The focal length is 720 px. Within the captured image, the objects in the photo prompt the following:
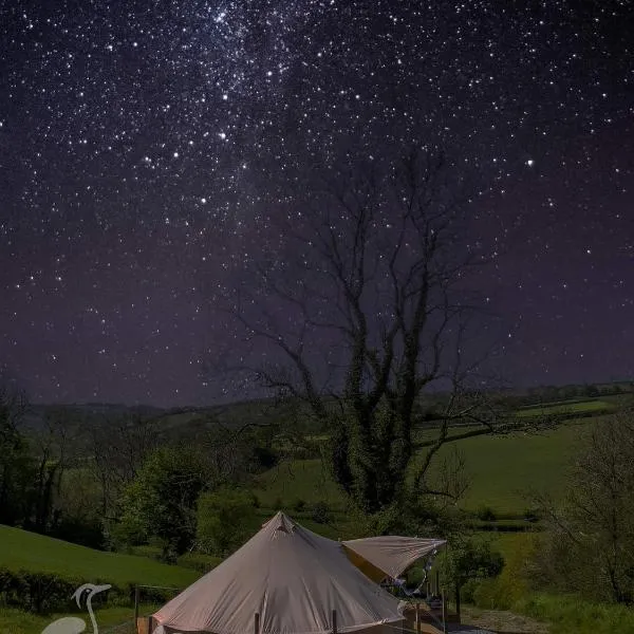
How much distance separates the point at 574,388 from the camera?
2429 inches

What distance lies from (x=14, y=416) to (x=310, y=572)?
4531 centimetres

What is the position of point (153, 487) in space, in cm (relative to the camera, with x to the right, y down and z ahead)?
(-873, 913, 3862)

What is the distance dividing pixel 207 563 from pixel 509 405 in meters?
15.5

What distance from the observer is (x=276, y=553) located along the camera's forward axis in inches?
515

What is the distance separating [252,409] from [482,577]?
11.4 metres

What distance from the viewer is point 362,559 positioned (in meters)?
16.1

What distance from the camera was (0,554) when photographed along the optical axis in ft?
82.5

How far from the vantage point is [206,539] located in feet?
104

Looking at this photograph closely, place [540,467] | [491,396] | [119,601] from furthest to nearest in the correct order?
[540,467]
[491,396]
[119,601]

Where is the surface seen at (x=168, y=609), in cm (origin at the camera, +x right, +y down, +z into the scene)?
(-261, 513, 1267)

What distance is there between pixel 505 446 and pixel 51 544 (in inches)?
1364

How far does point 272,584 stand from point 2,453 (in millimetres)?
40385

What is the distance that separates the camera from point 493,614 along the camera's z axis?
23531mm

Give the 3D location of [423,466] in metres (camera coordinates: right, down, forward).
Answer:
(3.82, 5.37, 25.95)

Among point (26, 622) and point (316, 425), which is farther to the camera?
point (316, 425)

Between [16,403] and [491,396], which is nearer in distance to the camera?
[491,396]

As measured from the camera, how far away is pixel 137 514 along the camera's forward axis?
126ft

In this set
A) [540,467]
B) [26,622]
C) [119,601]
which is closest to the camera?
[26,622]

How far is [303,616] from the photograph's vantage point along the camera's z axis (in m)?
12.0

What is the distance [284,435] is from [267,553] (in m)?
14.4

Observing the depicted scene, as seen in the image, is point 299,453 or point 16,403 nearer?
point 299,453

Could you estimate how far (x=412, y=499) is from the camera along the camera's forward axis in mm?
25000
